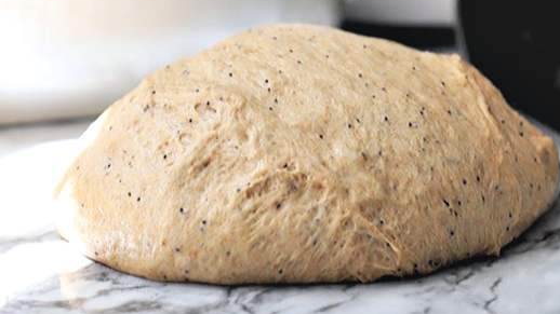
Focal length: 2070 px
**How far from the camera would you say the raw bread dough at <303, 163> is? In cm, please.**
99.1

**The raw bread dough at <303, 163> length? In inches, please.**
9.4

